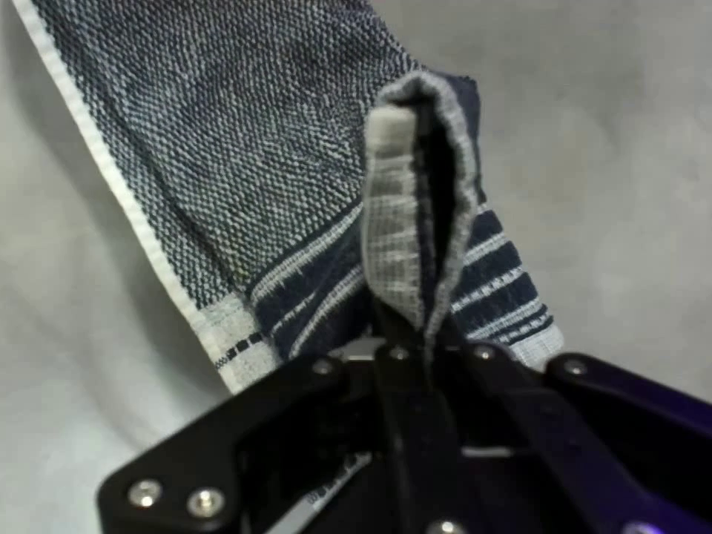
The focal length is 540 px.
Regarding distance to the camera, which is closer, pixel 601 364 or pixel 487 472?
pixel 487 472

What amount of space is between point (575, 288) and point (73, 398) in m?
0.30

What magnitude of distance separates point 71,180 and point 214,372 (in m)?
0.12

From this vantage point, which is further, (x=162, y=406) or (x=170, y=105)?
(x=162, y=406)

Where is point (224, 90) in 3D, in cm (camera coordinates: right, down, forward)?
(-6.0, -8.1, 24.6)

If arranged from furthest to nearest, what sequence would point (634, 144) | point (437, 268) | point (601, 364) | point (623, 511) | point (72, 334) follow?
point (634, 144), point (72, 334), point (437, 268), point (601, 364), point (623, 511)

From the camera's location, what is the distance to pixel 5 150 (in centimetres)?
25.9

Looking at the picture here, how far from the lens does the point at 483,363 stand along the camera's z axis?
0.415 ft

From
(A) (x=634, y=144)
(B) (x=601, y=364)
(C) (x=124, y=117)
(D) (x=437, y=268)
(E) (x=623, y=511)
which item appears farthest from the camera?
(A) (x=634, y=144)

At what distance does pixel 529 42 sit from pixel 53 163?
28.4cm

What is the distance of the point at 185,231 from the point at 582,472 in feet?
0.61

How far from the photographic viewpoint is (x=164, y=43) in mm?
244

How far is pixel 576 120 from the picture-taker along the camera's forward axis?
0.35 m

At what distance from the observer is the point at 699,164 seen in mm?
381

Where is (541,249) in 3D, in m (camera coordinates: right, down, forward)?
(0.113, -0.011, 0.346)

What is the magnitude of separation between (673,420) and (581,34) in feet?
1.03

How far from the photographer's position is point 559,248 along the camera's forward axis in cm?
34.9

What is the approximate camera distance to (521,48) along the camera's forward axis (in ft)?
1.12

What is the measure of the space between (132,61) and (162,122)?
32 mm

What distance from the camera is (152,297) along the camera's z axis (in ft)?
0.91

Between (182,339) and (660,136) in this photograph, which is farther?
(660,136)

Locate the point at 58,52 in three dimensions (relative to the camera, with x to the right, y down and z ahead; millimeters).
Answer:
(-130, -94, 230)

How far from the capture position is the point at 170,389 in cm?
28.0
